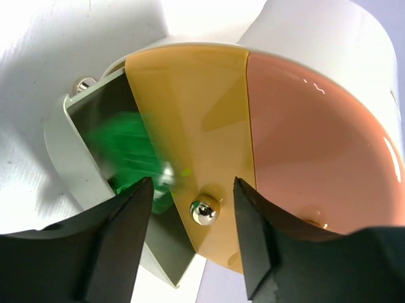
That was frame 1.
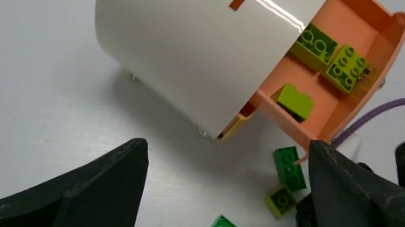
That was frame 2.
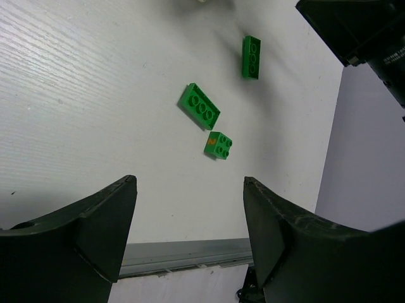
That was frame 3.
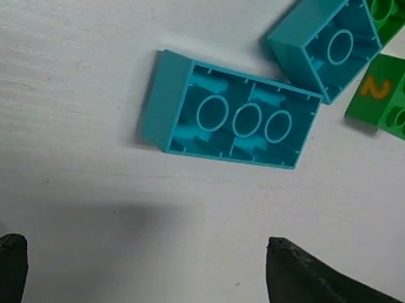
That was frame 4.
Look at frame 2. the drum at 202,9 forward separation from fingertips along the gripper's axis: 15.8 cm
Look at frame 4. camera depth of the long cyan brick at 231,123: 16.5 cm
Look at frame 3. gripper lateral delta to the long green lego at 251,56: 9.0 cm to the right
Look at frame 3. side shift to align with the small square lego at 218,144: 3.4 cm to the right
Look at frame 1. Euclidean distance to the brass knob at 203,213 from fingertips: 4.2 cm
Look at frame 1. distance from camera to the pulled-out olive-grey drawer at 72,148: 15.0 cm
